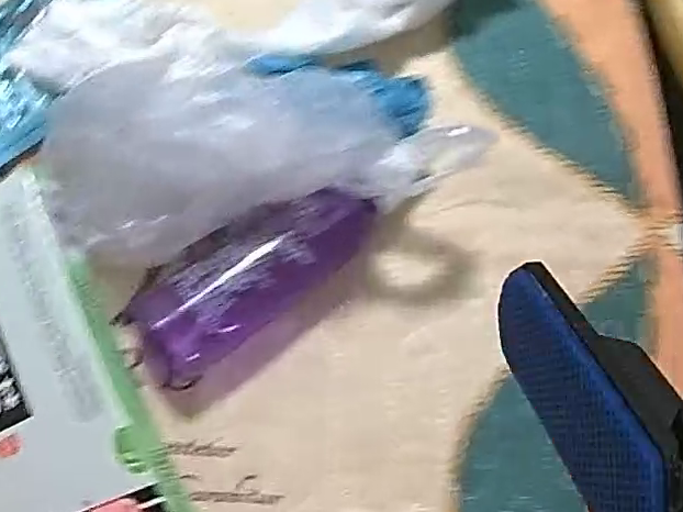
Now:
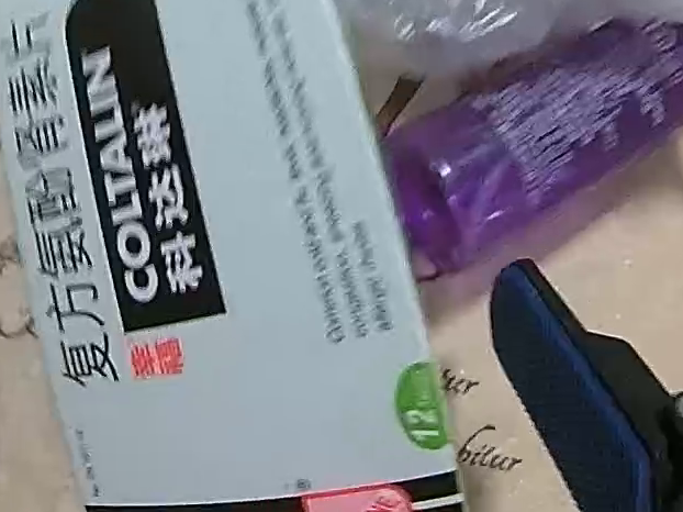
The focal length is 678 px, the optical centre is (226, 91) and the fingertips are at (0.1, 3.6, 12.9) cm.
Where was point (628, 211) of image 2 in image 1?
[330, 319]
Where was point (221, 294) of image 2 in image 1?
[28, 407]
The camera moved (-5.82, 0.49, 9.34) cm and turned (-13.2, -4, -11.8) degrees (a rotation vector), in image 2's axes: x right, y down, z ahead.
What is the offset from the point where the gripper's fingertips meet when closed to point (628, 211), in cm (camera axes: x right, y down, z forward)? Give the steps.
In image 1: (330, 319)
Lens distortion: too large to triangulate
Depth: about 14.3 cm
Right of the camera: about 9.9 cm
Down from the camera: about 2.9 cm
Offset = (right, down, depth) - fingertips = (9.9, 2.9, 14.3) - (0.1, 3.6, 12.9) = (9.8, -0.7, 1.4) cm
If I closed now, would that point be between the fingertips? no
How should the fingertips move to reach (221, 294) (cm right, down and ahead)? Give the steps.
In image 1: (28, 407)
Lens distortion: too large to triangulate
Depth: about 10.4 cm
Right of the camera = (x - centre x) * depth / focal length = (221 - 226) * 10.4 / 678 = -0.1 cm
Down from the camera = (y - centre y) * depth / focal length = (294 - 91) * 10.4 / 678 = 3.1 cm
Offset = (right, down, depth) - fingertips = (-0.1, 3.1, 10.4) - (0.1, 3.6, 12.9) = (-0.2, -0.5, -2.5) cm
If I closed now, would that point be between the fingertips? maybe
